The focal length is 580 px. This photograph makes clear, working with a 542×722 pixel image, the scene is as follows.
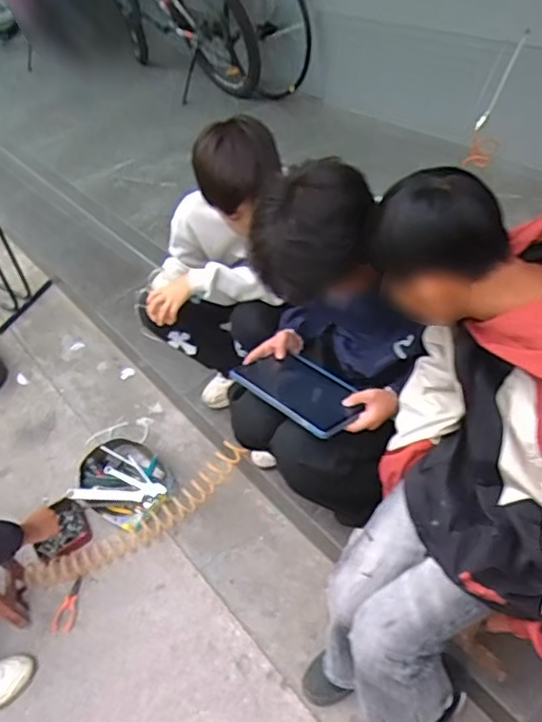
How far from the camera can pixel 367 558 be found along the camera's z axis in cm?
97.1

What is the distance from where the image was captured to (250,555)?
1554 millimetres

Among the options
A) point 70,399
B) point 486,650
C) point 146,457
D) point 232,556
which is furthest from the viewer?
point 70,399

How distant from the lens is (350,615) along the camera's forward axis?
969mm

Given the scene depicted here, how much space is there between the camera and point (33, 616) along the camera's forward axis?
150.1 cm

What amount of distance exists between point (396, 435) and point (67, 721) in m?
1.030

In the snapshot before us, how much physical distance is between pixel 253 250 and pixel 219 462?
2.686 feet

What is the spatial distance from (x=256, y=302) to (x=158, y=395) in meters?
0.767

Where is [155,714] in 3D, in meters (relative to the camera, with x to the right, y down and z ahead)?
(-0.266, 0.815, 1.335)

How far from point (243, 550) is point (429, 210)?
3.675ft

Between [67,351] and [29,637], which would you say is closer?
[29,637]

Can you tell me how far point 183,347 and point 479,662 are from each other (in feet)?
3.249

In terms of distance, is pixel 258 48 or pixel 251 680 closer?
pixel 251 680

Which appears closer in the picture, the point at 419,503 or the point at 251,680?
the point at 419,503

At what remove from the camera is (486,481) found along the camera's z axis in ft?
3.011

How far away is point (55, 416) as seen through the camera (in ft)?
6.400

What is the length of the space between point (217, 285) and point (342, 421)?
1.448 ft

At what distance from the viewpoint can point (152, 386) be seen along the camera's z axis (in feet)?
6.540

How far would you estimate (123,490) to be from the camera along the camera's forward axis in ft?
5.513

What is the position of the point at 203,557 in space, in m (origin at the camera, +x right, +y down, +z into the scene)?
(-0.180, 0.528, 1.561)

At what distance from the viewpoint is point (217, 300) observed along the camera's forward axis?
4.425 ft

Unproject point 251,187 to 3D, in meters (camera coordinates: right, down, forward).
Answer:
(-0.036, -0.323, 1.081)

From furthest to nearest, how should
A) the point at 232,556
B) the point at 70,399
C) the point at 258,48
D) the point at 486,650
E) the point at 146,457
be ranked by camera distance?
the point at 258,48 > the point at 70,399 > the point at 146,457 > the point at 232,556 > the point at 486,650
